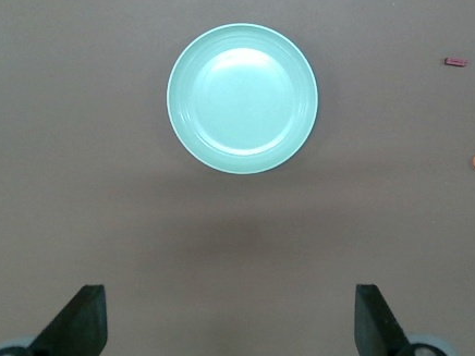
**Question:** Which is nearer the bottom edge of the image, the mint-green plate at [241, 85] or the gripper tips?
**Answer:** the gripper tips

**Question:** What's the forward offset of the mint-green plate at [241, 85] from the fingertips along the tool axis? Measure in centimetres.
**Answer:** approximately 41.5 centimetres

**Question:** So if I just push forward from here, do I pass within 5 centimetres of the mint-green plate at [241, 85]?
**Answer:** no

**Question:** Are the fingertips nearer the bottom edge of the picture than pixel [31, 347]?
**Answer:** no

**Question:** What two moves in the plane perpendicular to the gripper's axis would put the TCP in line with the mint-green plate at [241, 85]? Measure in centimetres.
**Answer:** left by 1.3 centimetres, up by 9.2 centimetres

